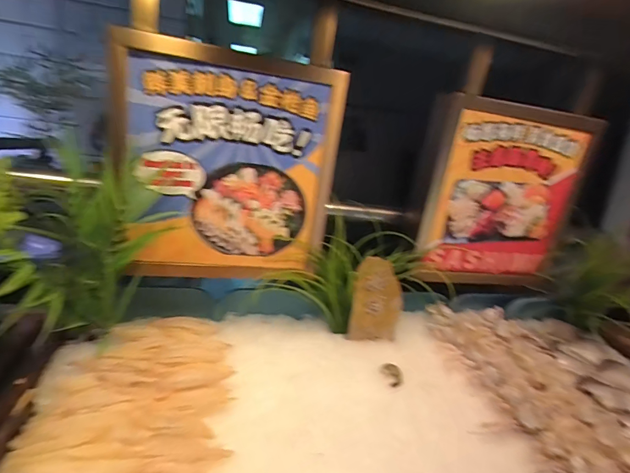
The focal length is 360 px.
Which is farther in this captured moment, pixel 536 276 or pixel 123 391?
pixel 536 276

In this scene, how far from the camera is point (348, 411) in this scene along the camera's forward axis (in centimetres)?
54.2

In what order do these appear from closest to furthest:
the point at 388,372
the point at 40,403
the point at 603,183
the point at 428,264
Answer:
the point at 40,403 < the point at 388,372 < the point at 428,264 < the point at 603,183

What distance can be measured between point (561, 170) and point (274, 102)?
577 mm

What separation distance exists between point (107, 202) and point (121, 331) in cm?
22.3

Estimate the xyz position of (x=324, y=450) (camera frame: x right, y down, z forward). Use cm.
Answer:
(1.2, 28.2, 47.8)

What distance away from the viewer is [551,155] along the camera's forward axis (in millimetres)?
720

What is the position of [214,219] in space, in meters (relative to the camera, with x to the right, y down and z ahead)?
(-0.168, -0.028, 0.608)

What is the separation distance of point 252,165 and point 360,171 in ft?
4.183

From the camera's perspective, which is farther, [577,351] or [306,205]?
[577,351]

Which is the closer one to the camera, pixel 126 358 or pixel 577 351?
pixel 126 358

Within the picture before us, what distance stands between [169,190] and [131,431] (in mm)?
333

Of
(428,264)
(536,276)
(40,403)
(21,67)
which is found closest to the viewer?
(40,403)

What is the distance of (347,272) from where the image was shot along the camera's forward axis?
67.8cm

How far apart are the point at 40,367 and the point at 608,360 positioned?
1054 millimetres

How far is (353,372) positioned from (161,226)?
1.296ft

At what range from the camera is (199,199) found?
59.5 cm

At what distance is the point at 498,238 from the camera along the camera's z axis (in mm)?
779

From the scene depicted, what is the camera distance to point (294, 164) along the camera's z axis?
610 mm

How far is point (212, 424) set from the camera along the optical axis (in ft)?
1.572

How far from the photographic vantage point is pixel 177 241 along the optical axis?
23.53 inches

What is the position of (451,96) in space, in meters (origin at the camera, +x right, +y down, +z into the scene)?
(0.242, -0.248, 0.644)

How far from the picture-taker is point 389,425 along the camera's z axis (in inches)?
20.82
